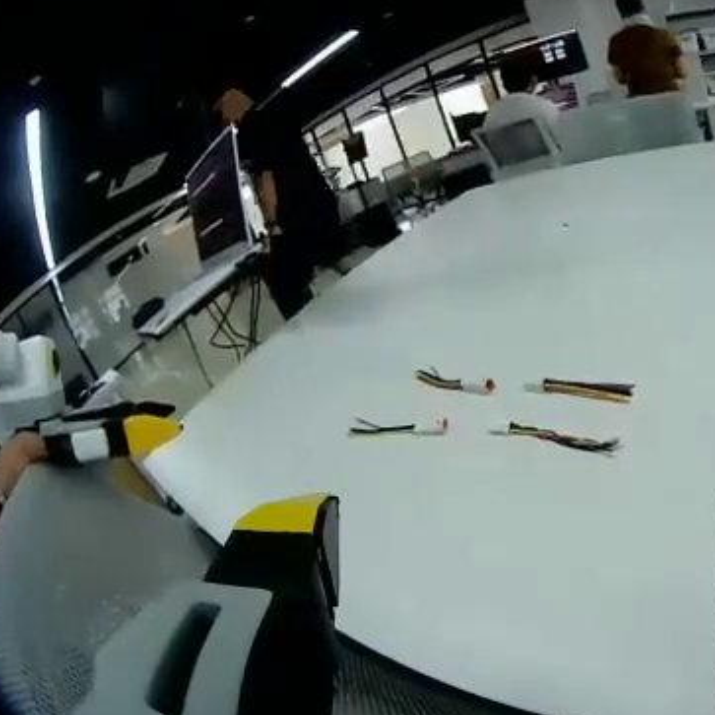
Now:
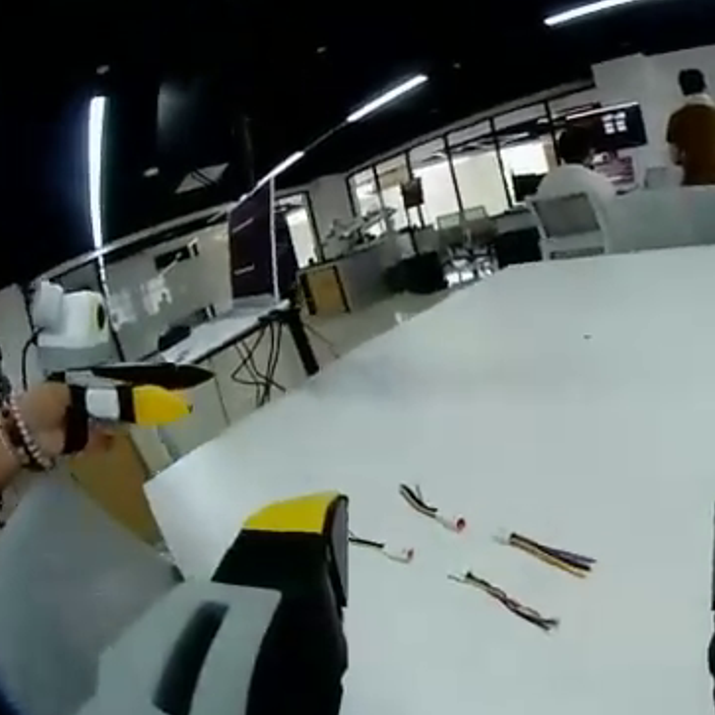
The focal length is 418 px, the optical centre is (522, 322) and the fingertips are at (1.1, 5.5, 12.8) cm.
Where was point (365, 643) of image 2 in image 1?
[417, 519]
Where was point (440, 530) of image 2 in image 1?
[469, 397]
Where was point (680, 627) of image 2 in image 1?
out of view
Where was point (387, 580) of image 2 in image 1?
[423, 453]
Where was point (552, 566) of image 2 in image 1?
[593, 399]
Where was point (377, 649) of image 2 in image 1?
[432, 521]
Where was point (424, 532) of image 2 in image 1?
[453, 402]
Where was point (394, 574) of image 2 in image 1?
[430, 446]
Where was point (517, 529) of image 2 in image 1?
[548, 377]
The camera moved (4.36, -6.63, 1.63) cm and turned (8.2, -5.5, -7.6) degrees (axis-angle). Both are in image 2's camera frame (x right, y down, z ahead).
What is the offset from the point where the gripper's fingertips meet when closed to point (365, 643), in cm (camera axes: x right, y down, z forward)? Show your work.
Match in image 1: (417, 519)
Lens distortion: too large to triangulate
Depth: about 20.0 cm
Right of the camera: about -10.3 cm
Down from the camera: about 21.2 cm
Offset = (right, down, depth) - fingertips = (-10.3, 21.2, 20.0) - (1.1, 5.5, 12.8) = (-11.4, 15.7, 7.2) cm
Between the fingers? no
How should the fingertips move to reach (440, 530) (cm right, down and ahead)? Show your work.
Match in image 1: (469, 397)
Lens distortion: too large to triangulate
Depth: about 30.4 cm
Right of the camera: about -6.6 cm
Down from the camera: about 16.9 cm
Offset = (right, down, depth) - fingertips = (-6.6, 16.9, 30.4) - (1.1, 5.5, 12.8) = (-7.7, 11.4, 17.6) cm
Between the fingers? no
